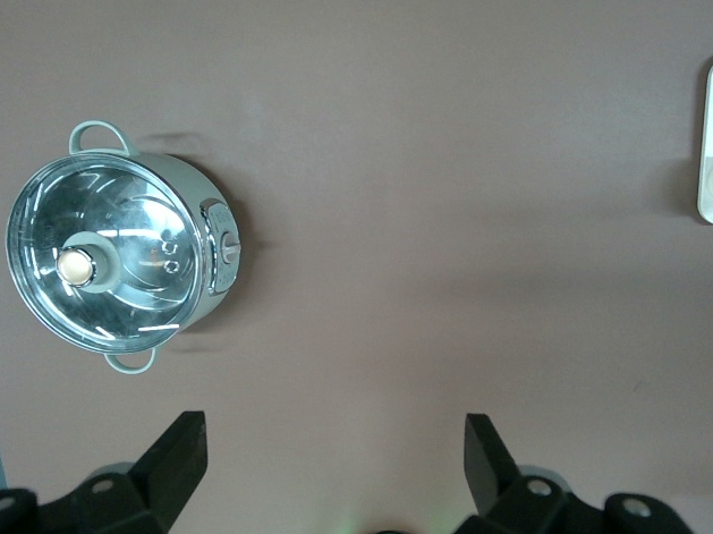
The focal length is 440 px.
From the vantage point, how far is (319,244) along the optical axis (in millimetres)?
634

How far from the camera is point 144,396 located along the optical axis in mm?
703

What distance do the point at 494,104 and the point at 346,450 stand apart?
55.9cm

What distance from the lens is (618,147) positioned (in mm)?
580

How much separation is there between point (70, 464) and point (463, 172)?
792mm

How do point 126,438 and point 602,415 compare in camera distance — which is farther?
point 126,438

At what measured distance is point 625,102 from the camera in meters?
0.568

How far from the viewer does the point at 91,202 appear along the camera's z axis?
55.4 cm

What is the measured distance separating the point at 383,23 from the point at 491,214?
0.953 ft

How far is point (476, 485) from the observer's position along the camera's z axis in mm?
131

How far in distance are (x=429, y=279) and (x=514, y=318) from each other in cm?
13.7

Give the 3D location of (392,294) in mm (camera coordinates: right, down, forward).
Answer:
(53, 40, 642)

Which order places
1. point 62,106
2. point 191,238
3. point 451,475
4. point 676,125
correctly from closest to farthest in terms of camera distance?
1. point 191,238
2. point 676,125
3. point 62,106
4. point 451,475

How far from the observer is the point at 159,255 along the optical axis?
0.571 metres

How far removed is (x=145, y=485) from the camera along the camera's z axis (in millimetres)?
115

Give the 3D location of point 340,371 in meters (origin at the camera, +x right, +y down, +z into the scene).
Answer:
(-0.024, 0.160, 0.671)

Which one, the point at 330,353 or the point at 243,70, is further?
the point at 330,353
